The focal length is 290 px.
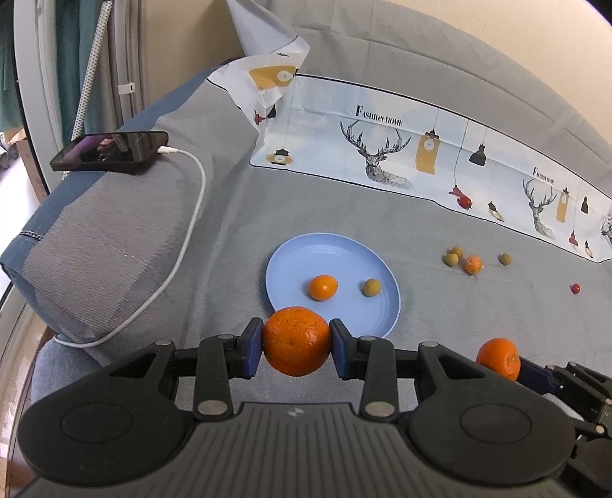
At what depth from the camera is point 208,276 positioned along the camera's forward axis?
14.89 inches

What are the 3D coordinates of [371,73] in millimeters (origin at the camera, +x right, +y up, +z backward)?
(170, 433, -560)

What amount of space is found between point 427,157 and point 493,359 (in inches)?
25.70

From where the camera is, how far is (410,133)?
25.16 inches

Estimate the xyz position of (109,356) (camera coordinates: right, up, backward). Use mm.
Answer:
(-163, -86, -194)

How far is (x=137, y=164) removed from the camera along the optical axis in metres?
0.247

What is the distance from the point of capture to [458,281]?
1.508ft

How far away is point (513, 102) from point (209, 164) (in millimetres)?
793

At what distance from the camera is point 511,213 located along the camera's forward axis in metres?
0.662

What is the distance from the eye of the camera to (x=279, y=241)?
0.445 meters

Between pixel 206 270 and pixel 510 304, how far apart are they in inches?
21.82

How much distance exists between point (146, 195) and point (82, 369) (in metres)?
0.182

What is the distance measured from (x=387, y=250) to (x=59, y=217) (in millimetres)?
466

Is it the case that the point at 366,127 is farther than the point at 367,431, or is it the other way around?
the point at 366,127

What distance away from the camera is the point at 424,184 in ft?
2.119

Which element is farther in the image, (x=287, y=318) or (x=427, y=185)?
(x=427, y=185)

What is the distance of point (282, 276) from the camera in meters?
0.389

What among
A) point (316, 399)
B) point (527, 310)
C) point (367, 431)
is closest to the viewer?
point (367, 431)

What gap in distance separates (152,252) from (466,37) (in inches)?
31.90

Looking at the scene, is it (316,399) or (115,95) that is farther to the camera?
(115,95)

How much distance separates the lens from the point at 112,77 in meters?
0.543

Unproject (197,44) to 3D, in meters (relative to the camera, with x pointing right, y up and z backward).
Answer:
(-0.312, 0.650, -0.656)

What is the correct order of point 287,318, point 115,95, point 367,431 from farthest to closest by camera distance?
point 115,95, point 287,318, point 367,431
